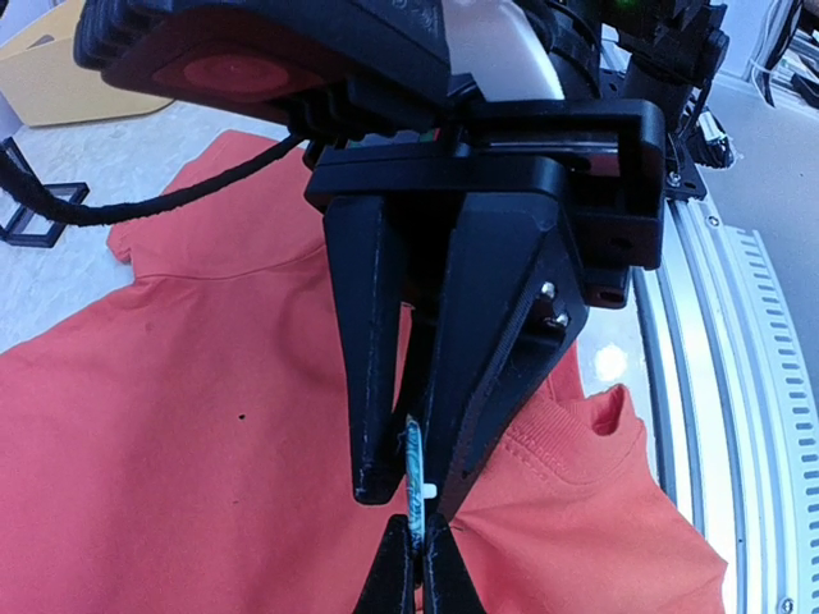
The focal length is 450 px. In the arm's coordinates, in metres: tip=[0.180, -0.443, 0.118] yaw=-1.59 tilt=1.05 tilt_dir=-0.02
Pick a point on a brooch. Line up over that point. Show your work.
Brooch: pixel (412, 467)
Spot straight below the gripper: (418, 554)
Offset right in the image ≈ -0.001 m
Offset up in the image ≈ 0.013 m
Image right, in the arm's axes = (cos(yaw), sin(yaw)) = (cos(-1.59), sin(-1.59)) = (-0.019, -1.000)
Image up, in the arm's axes = (-sin(yaw), cos(yaw)) = (1.000, -0.019)
Move = offset right · image right + offset up · image up = -0.001 · (-0.019, -1.000) + 0.013 · (1.000, -0.019) = (0.013, 0.001) m
New position = tip + move = (0.180, -0.443) + (0.013, 0.001) = (0.193, -0.442) m
Distance to move = √(0.013² + 0.001²) = 0.013 m
Lined up to begin with (within 0.02 m)? 0.013 < 0.02, so yes
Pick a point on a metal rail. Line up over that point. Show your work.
Metal rail: pixel (717, 424)
Spot straight below the gripper: (418, 554)
Offset right in the image ≈ 0.174 m
Offset up in the image ≈ 0.050 m
Image right, in the arm's axes = (cos(yaw), sin(yaw)) = (cos(-1.59), sin(-1.59)) = (-0.019, -1.000)
Image up, in the arm's axes = (-sin(yaw), cos(yaw)) = (1.000, -0.019)
Move = offset right · image right + offset up · image up = 0.174 · (-0.019, -1.000) + 0.050 · (1.000, -0.019) = (0.047, -0.175) m
New position = tip + move = (0.180, -0.443) + (0.047, -0.175) = (0.227, -0.618) m
Distance to move = √(0.047² + (-0.175)²) = 0.181 m
Lined up to begin with (within 0.02 m)? 0.181 ≥ 0.02, so no
